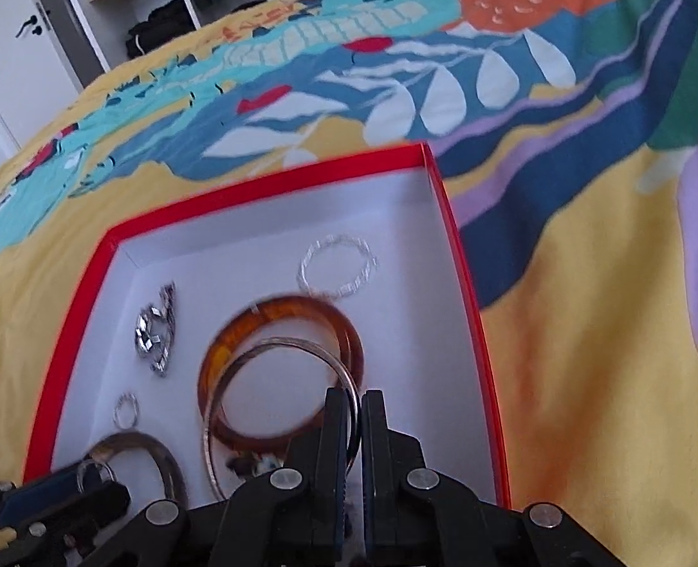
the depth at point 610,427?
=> It's 9.8 cm away.
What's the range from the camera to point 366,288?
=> That's 18.5 cm.
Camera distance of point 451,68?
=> 30.4 cm, roughly.
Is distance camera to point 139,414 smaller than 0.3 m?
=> yes
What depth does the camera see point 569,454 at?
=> 10.4 cm from the camera.
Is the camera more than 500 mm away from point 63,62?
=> yes
